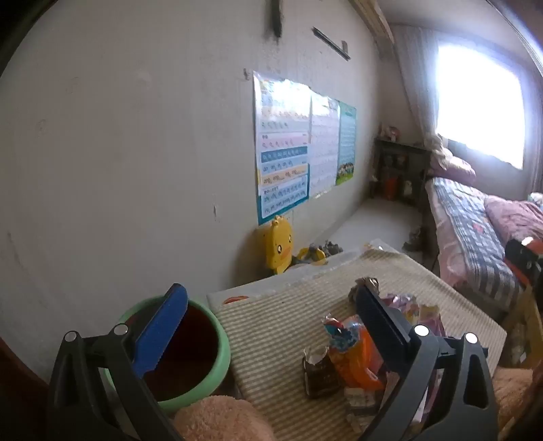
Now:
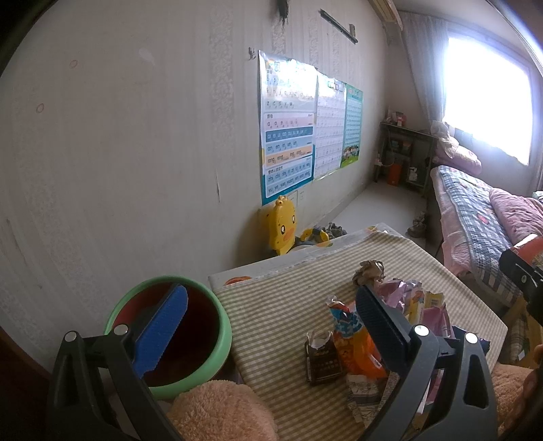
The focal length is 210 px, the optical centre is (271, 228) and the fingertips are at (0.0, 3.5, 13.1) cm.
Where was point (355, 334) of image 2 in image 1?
[350, 348]
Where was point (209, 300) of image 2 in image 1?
[208, 319]
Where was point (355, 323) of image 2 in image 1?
[350, 338]
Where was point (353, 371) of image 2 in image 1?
[350, 384]
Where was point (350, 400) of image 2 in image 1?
[349, 412]
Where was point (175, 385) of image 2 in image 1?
[176, 399]
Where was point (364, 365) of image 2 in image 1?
[361, 379]
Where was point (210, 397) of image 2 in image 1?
[211, 411]
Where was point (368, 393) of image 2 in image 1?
[366, 405]
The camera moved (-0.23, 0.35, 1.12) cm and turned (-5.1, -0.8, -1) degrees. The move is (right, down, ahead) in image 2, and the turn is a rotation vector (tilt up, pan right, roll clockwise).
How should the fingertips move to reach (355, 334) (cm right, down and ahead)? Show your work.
Same point in image 1: (350, 348)
Lens distortion: too large to triangulate
Depth by eye ≈ 21.0 cm
Right of the camera ≈ 9.9 cm
Down from the camera ≈ 12.4 cm
From the fingertips = (right, down, depth) - fingertips = (9.9, 12.4, 21.0) - (0.0, 3.5, 13.1) = (9.9, 8.9, 7.9) cm
Between the fingers? no
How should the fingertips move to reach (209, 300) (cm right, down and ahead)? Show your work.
Same point in image 1: (208, 319)
Lens distortion: too large to triangulate
Depth by eye ≈ 33.2 cm
Right of the camera ≈ -10.6 cm
Down from the camera ≈ 12.3 cm
From the fingertips = (right, down, depth) - fingertips = (-10.6, 12.3, 33.2) - (0.0, 3.5, 13.1) = (-10.6, 8.8, 20.1) cm
Between the fingers? no
